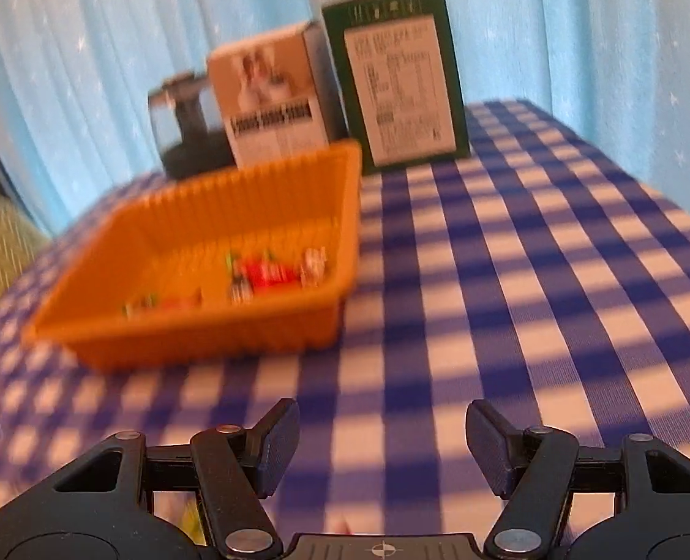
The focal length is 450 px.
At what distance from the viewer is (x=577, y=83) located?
68.9cm

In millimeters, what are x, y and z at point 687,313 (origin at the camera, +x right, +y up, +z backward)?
(221, -19, -237)

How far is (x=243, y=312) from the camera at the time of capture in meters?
0.257

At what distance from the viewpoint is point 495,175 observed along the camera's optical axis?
445 millimetres

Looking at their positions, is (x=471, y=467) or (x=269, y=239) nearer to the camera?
(x=471, y=467)

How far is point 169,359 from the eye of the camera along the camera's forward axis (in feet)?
1.058

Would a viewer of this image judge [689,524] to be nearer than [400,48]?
Yes

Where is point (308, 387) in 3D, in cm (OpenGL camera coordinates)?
(-2.3, -6.6, -27.9)

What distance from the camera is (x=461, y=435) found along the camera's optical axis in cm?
22.2

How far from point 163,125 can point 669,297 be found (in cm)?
67.7

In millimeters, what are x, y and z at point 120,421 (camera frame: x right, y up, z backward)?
(-163, -99, -290)

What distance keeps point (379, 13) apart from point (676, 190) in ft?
2.161

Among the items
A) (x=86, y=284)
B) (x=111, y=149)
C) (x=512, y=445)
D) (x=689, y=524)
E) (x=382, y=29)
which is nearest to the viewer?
(x=689, y=524)

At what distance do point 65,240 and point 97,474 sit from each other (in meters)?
0.704

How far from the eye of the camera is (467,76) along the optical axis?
707 mm

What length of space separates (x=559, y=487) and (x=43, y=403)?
15.88 inches

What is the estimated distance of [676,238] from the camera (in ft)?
0.980

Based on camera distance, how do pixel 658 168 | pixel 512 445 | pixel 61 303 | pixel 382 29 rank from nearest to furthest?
pixel 512 445 < pixel 61 303 < pixel 382 29 < pixel 658 168

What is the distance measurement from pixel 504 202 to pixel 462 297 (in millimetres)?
134

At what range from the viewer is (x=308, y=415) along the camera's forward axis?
260 mm

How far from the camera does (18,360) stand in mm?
390

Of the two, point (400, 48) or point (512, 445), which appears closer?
point (512, 445)

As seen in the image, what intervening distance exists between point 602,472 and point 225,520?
71 mm
